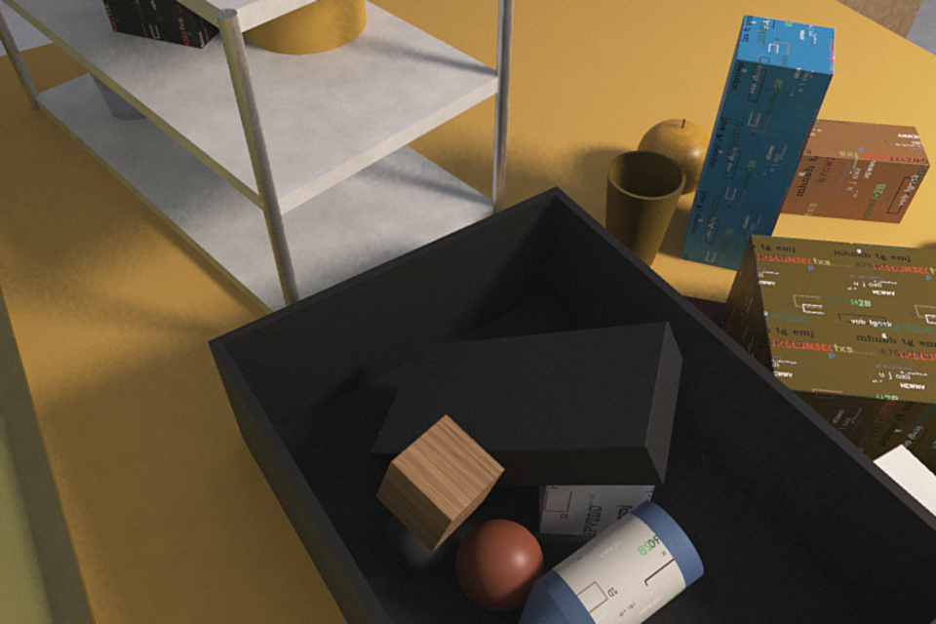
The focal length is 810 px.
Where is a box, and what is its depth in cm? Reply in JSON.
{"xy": [758, 136], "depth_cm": 66.3}
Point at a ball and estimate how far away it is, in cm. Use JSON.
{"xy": [498, 565], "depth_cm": 51.3}
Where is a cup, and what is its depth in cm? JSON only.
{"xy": [640, 213], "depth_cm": 70.5}
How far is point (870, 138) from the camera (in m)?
0.788
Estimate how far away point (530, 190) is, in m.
0.849
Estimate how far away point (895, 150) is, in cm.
77.6
